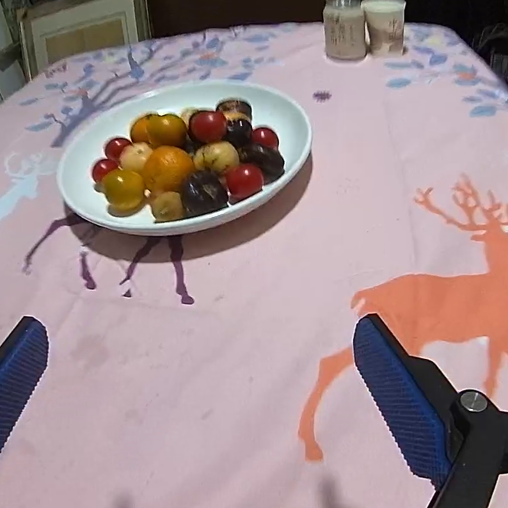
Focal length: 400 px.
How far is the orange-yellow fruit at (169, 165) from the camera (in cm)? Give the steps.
Physical span ≈ 4.5 cm
Opposite edges: (150, 192), (181, 149)
Span in the image = √((181 - 150)² + (192 - 149)²) = 53 px
Distance = focal length × physical span / span in the image = 400 × 4.5 / 53 = 34.0 cm
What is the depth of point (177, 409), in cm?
21.8
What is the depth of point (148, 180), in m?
0.341
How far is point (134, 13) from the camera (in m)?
1.380
